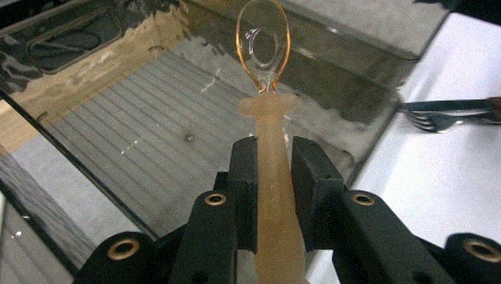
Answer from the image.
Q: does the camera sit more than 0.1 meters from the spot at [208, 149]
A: yes
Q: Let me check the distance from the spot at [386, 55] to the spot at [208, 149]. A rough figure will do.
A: 0.16 meters
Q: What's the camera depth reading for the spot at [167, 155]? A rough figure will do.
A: 0.22 meters
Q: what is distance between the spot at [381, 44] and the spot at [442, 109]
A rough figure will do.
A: 0.12 meters
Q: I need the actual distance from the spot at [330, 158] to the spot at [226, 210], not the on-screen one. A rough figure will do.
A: 0.17 meters
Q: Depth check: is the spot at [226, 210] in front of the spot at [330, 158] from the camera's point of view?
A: yes
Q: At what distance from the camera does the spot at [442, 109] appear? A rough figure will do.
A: 0.25 meters
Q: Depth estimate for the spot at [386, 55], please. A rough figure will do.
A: 0.18 meters
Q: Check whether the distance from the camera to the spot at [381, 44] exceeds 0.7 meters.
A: no
